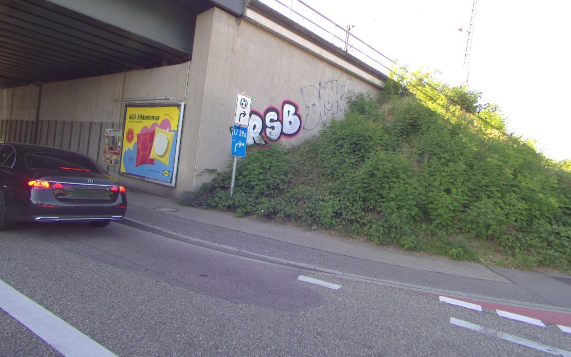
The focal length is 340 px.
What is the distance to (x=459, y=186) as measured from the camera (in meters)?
8.65

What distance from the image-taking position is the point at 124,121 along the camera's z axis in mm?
13385

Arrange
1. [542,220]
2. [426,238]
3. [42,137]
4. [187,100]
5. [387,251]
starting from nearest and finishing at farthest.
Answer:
[387,251] → [426,238] → [542,220] → [187,100] → [42,137]

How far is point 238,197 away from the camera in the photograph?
31.8ft

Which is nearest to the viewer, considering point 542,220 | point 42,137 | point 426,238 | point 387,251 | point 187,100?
point 387,251

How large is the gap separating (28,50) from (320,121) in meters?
13.0

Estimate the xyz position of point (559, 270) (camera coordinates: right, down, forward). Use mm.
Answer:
(6251, 2013, 7570)

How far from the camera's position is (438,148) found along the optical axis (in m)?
10.6

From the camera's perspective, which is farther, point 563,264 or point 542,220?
point 542,220

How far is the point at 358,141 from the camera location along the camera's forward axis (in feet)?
36.3

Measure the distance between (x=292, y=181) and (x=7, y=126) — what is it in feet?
76.1

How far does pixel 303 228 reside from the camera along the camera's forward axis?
8408 mm

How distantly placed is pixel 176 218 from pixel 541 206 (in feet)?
30.6

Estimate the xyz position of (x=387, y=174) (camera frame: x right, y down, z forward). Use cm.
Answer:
(278, -9, 907)

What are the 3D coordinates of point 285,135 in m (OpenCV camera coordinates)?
(-0.01, -1.65, 13.27)

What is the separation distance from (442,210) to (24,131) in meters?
24.3

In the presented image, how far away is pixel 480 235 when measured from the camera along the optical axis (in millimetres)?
8151

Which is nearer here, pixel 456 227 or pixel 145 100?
pixel 456 227

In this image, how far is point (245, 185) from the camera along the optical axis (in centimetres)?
1055

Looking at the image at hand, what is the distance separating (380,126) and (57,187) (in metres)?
9.49

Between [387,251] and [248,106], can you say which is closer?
[387,251]

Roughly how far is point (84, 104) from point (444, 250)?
16.4 m

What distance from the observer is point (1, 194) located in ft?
18.4
